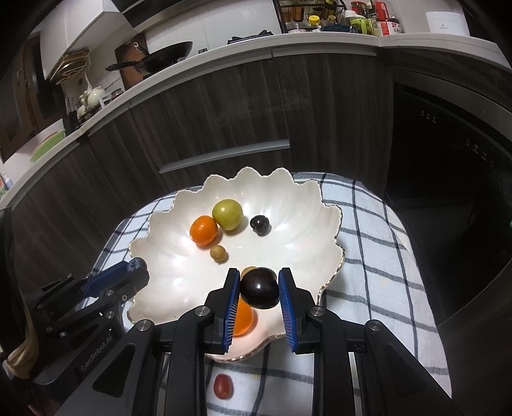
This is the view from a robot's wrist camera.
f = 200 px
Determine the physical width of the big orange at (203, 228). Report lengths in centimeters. The estimated width of the big orange at (203, 228) is 4.5 cm.
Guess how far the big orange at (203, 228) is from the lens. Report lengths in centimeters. Seen from the camera, the big orange at (203, 228) lies at a depth of 27.7 cm.
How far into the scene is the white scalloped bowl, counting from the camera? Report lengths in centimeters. Measured from the camera, the white scalloped bowl is 25.2 cm away.
